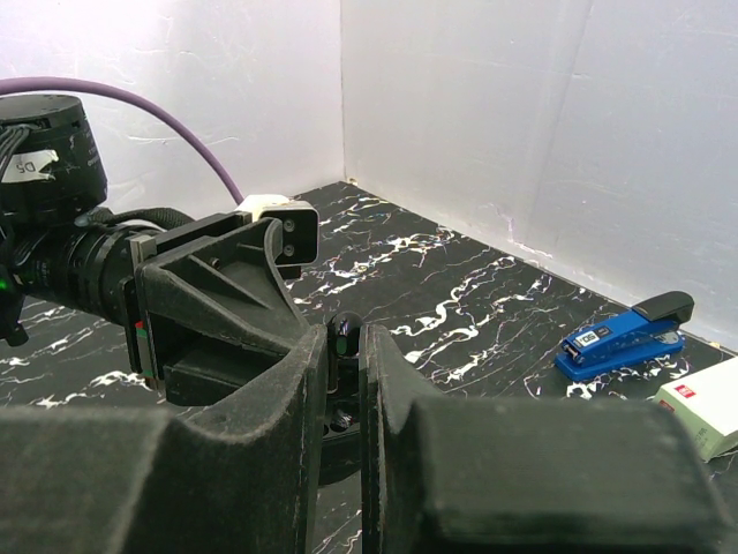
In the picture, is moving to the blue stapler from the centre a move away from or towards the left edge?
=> Away from
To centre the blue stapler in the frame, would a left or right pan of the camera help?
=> Right
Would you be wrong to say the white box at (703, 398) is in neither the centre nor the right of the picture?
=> Yes
